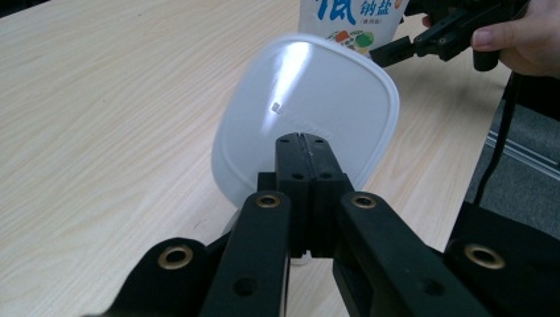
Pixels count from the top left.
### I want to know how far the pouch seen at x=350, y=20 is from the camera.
approx. 266 mm

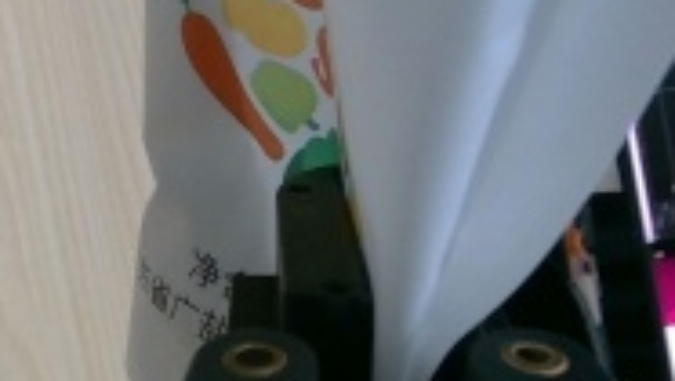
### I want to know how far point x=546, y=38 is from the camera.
approx. 66 mm

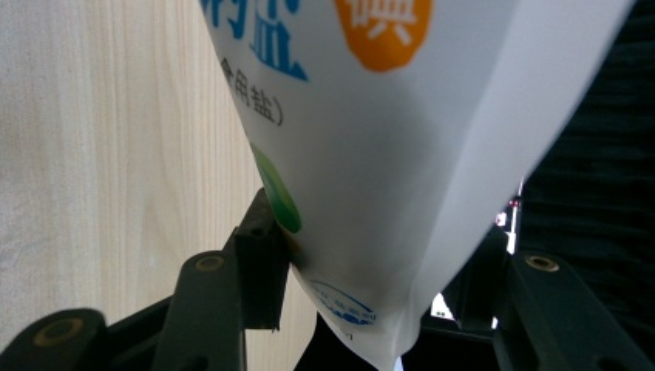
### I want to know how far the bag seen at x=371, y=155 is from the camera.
approx. 54 mm

